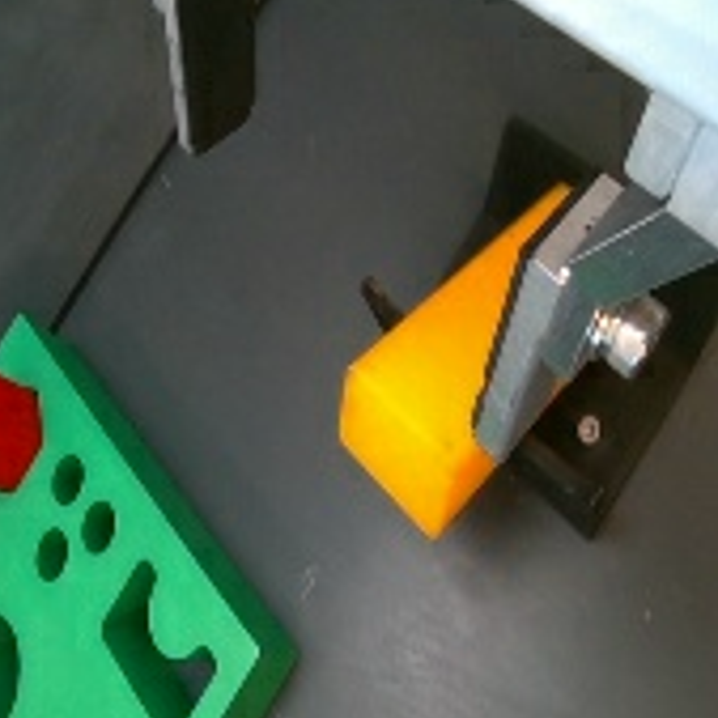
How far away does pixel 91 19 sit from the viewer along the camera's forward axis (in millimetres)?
421

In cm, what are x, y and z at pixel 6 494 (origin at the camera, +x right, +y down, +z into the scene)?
(-20.4, 5.9, 36.7)

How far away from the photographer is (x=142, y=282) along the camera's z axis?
1.434ft

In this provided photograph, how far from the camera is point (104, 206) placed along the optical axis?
443 millimetres

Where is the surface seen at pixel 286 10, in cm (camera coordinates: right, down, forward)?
(-5.0, -17.9, 45.7)

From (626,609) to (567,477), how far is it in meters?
0.077

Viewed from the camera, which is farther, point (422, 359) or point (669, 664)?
point (669, 664)

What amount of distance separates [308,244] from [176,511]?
143 millimetres

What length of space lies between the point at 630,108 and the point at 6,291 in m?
0.392

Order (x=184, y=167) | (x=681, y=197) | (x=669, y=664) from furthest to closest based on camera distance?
(x=184, y=167)
(x=669, y=664)
(x=681, y=197)

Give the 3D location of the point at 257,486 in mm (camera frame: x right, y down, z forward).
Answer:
(-59, 55, 377)

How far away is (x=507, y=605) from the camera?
0.323m

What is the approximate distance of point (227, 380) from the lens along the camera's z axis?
39.9cm

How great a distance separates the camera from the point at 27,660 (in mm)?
336

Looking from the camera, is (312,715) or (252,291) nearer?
(312,715)

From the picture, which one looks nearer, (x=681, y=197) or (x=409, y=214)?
(x=681, y=197)

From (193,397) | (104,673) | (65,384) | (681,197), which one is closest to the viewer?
(681,197)

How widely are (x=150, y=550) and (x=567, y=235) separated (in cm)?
27.6

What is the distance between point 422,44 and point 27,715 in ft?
1.199

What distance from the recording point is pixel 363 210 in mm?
401

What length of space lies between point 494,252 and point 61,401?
248 millimetres

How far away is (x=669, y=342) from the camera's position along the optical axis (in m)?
0.323

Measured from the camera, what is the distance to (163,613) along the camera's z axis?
0.320 meters
